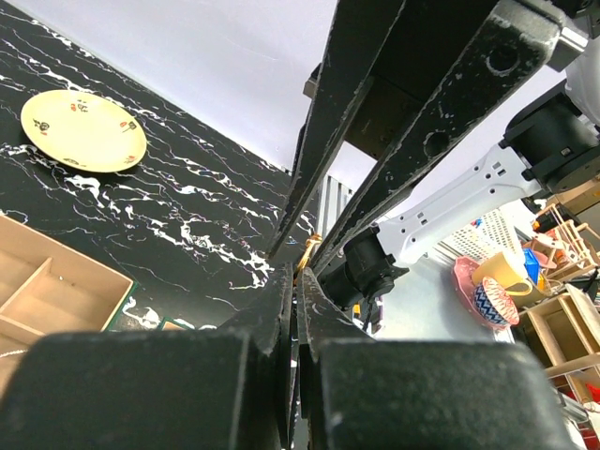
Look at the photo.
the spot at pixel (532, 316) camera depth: 219.4 centimetres
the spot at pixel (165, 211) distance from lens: 51.7 centimetres
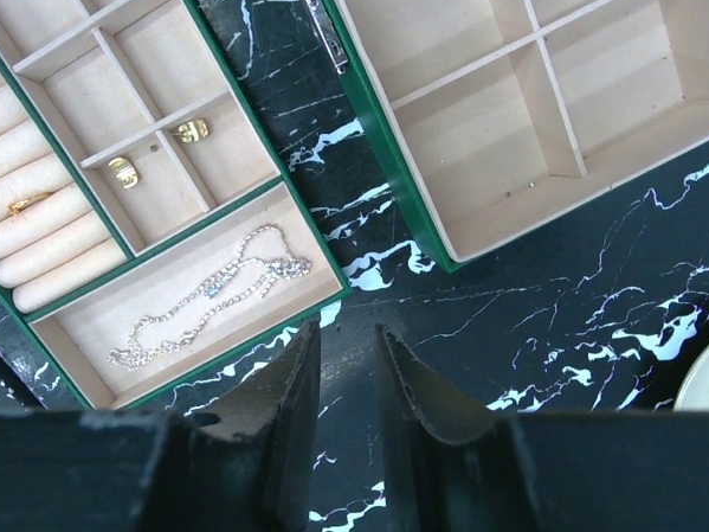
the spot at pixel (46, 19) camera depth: 21.3 centimetres
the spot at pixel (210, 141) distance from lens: 23.4 centimetres
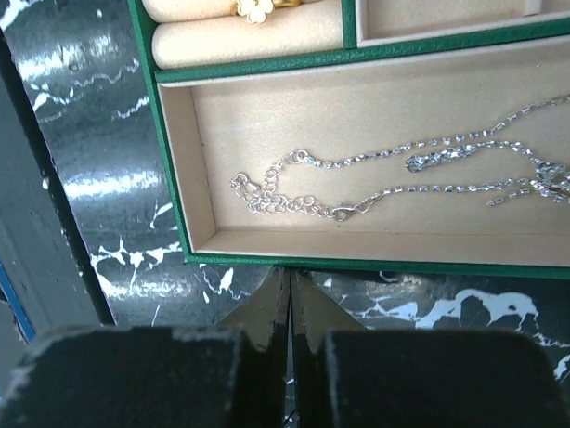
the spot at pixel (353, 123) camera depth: 12.3 centimetres
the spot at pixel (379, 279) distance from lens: 14.3 centimetres
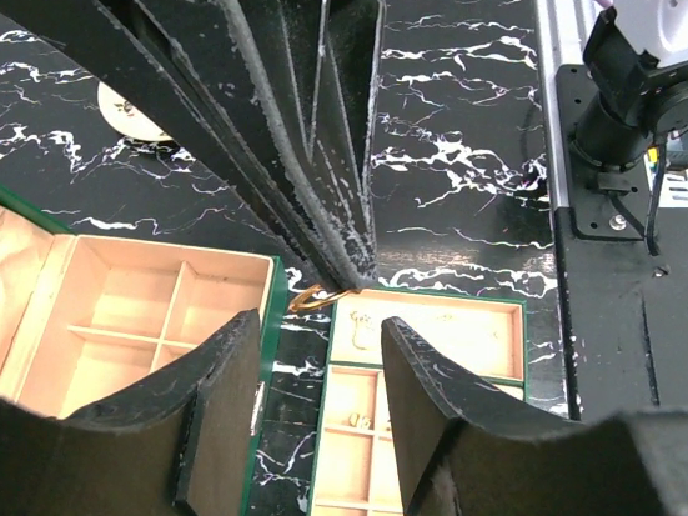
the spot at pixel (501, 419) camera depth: 7.3 centimetres
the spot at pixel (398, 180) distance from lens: 47.1 centimetres
